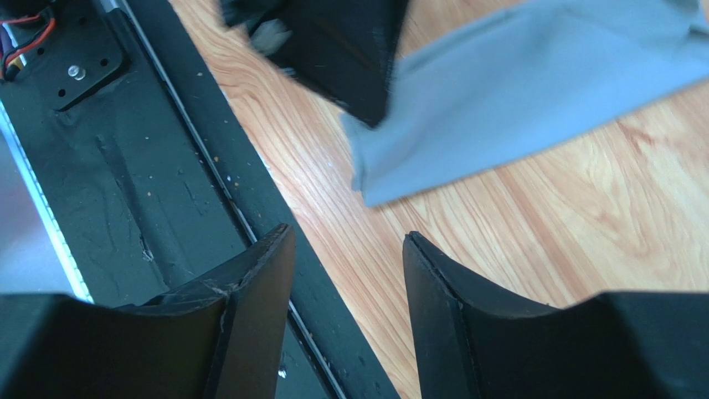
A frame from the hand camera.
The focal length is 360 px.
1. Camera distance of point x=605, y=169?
0.211 metres from the camera.
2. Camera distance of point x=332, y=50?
0.142 metres from the camera.
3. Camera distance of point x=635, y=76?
0.213 metres from the camera.
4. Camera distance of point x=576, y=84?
0.218 metres from the camera.
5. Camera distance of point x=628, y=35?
0.215 metres from the camera.
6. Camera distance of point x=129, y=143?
0.261 metres from the camera.
